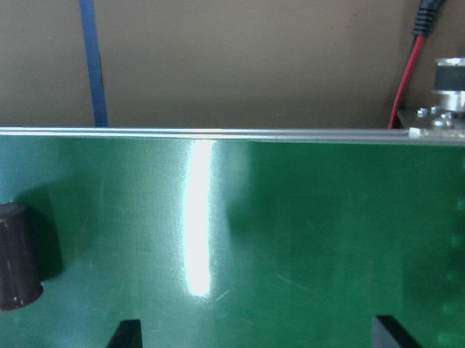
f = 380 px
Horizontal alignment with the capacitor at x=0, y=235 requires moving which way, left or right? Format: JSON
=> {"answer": "left"}
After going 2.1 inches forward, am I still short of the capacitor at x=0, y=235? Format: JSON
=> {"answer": false}
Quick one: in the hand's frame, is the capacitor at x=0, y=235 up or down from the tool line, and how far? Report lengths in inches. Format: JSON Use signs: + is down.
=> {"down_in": -1.2}
